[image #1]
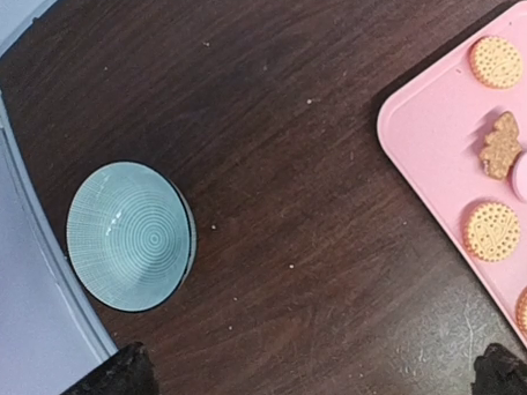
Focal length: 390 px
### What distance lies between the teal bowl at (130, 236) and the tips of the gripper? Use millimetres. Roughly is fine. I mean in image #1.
248

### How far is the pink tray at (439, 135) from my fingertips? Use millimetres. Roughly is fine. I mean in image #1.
247

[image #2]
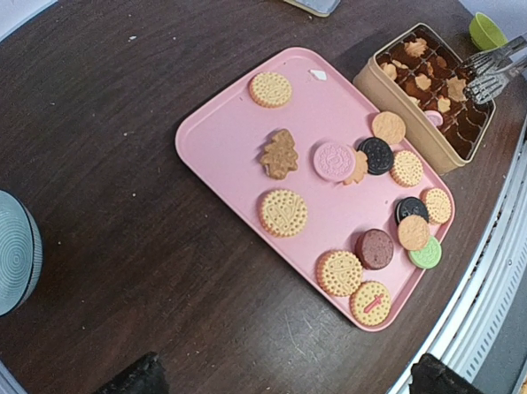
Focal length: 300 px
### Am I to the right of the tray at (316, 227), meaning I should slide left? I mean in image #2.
No.

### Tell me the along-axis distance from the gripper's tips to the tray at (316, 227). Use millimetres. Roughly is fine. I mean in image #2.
214

